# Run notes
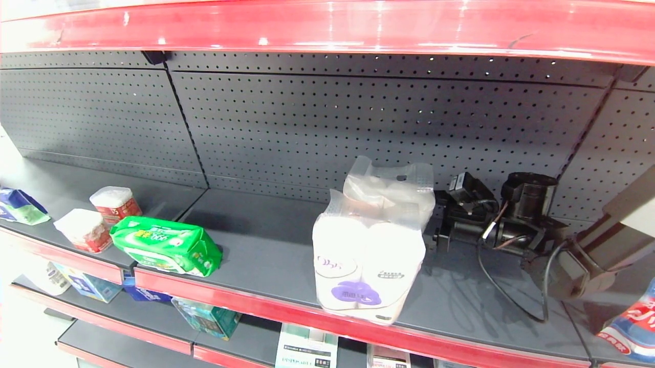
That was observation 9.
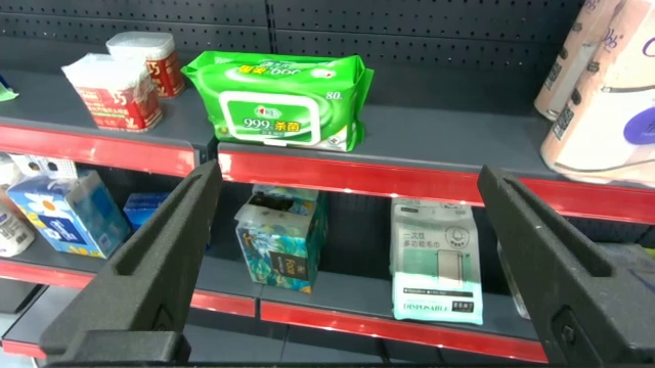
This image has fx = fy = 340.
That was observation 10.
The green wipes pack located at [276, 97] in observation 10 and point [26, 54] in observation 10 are 57 centimeters apart.
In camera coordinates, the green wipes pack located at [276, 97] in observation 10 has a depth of 36 centimeters.
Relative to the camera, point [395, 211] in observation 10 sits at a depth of 74 centimeters.
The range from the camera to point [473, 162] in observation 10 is 41 centimeters.
